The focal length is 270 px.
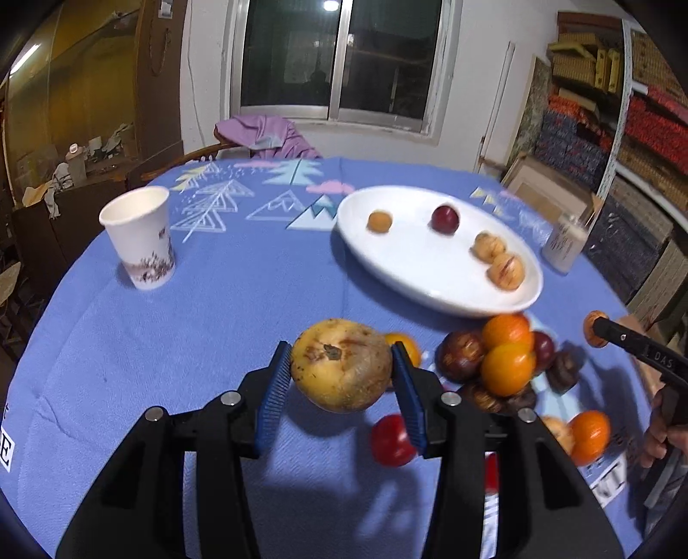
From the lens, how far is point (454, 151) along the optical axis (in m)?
1.293

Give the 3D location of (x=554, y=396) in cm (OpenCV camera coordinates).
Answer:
(19.8, 10.4, 16.7)

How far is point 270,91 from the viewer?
111.6 centimetres

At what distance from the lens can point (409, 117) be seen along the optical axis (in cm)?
126.4

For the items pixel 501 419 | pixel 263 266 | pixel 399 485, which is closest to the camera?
pixel 501 419

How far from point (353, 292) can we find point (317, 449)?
14.3 cm

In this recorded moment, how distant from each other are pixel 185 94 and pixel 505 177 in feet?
6.075

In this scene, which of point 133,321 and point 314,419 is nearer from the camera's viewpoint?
point 314,419

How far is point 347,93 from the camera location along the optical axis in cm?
114.8

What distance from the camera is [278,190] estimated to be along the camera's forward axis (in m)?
0.394

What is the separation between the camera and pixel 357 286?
0.819ft

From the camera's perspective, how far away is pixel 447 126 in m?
1.193

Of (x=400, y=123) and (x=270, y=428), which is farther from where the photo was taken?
(x=400, y=123)

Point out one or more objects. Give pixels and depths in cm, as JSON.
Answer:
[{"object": "white oval plate", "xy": [413, 284], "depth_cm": 20.0}, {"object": "round yellow-brown fruit", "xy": [342, 374], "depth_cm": 10.1}, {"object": "dark red plum", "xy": [445, 219], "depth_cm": 31.8}, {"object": "small orange fruit", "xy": [379, 222], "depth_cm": 30.1}, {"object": "paper cup", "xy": [140, 239], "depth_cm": 17.8}]

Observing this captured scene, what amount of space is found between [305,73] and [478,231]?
1.314 meters

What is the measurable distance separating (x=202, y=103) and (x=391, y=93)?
1.004 metres

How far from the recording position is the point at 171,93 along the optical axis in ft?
2.655

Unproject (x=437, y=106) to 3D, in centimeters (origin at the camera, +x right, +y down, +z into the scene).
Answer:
(54.9, -99.8, 117.9)
